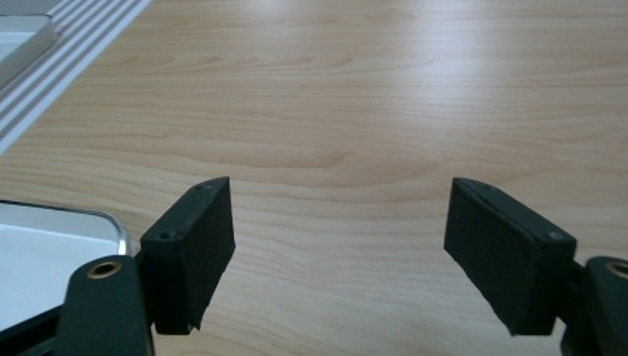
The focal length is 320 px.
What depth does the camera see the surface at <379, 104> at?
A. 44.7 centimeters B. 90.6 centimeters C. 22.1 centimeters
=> C
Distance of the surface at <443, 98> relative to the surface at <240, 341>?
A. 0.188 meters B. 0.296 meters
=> A
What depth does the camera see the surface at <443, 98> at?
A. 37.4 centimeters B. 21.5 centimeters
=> B
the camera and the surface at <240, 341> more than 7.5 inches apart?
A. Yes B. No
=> B
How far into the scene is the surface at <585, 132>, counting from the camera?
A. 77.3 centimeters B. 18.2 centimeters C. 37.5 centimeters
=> B
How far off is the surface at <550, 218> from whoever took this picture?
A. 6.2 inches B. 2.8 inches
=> A
